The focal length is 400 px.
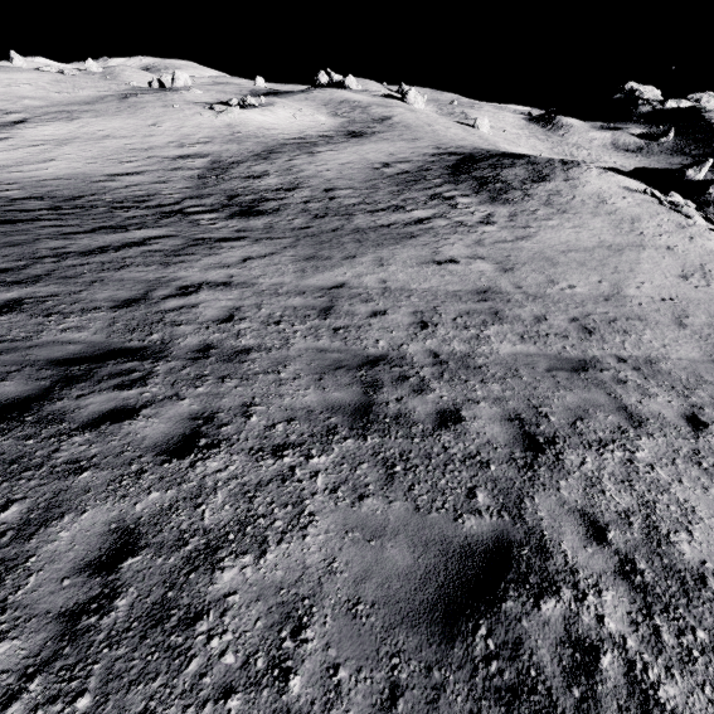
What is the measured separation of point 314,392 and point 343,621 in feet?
10.8

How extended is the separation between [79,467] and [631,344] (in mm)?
10537

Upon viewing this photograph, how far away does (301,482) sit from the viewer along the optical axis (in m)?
3.98

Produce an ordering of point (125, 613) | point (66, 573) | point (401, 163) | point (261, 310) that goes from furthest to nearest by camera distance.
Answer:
point (401, 163), point (261, 310), point (66, 573), point (125, 613)

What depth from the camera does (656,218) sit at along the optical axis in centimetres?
1999

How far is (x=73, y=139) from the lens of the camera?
27941mm

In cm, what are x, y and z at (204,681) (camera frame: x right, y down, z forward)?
(-88, 186, 232)

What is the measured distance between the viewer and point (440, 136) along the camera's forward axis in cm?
4336

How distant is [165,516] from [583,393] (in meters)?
6.34

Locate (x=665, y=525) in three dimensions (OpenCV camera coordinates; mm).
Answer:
(3051, 1669, 4151)

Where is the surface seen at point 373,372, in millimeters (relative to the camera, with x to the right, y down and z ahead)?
(254, 241, 6642)

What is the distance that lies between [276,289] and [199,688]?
8.44m

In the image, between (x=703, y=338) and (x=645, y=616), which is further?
(x=703, y=338)

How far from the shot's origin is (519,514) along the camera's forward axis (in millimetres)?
3954

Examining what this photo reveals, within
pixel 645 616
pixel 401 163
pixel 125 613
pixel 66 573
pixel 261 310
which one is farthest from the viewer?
pixel 401 163

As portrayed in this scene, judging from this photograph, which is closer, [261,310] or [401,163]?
[261,310]

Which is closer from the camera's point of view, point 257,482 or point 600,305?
point 257,482

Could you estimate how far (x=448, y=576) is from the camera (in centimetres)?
322

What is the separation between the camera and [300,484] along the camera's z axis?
3.97m

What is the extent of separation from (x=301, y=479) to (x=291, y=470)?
0.54ft

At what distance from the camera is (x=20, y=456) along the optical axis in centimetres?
377

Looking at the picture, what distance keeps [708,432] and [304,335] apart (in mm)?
6624

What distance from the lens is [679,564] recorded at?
372 cm
